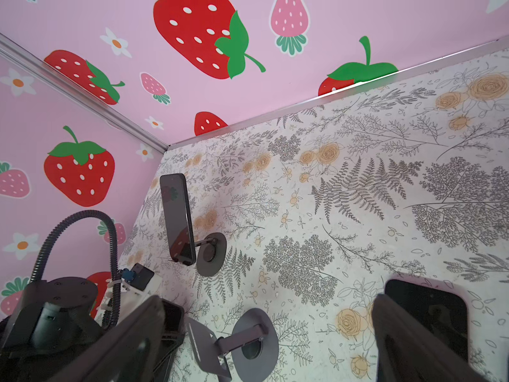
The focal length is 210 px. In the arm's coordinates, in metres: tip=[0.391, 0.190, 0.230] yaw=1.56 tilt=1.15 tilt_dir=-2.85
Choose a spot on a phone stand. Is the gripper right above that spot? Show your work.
Phone stand: pixel (253, 344)
Going straight down, the gripper lands at: (371, 331)
Error right in the picture ≈ -0.166 m
Error up in the picture ≈ -0.013 m
Picture right, in the arm's axes = (cos(yaw), sin(yaw)) = (cos(1.56), sin(1.56)) = (0.011, 1.000)
Picture up, in the arm's axes = (-sin(yaw), cos(yaw)) = (-1.000, 0.011)
Move = error right × picture right + error up × picture up = -0.166 × (0.011, 1.000) + (-0.013) × (-1.000, 0.011) = (0.011, -0.166) m
New position = tip + move = (0.391, 0.190) + (0.011, -0.166) = (0.402, 0.024) m
Distance to move = √(0.011² + (-0.166)²) = 0.166 m
Lined up (within 0.02 m)? 0.166 ≥ 0.02, so no
